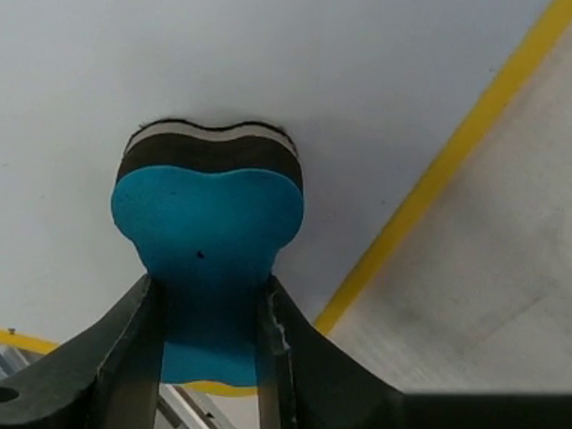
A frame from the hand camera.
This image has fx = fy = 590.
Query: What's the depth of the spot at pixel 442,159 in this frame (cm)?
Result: 14.1
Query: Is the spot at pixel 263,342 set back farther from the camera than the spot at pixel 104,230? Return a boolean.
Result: False
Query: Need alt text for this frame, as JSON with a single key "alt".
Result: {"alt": "Black robot gripper holding a blue layered foam eraser above a pale surface with yellow lines"}
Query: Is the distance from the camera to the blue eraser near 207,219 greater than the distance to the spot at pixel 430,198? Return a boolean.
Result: False
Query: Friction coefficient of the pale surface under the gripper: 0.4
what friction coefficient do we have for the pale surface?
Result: 0.4
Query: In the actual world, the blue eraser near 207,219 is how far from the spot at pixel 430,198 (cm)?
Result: 5.8
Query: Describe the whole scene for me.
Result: A black two-finger gripper is closed around a blue, bone-shaped foam object with dark and light layers along its side. It's over a pale white-grey surface marked with yellow lines. A duller grey area is on the right, and some metallic parts show at the bottom left.
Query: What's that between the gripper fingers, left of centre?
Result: It looks like a blue foam eraser with a wavy, bone-like outline.
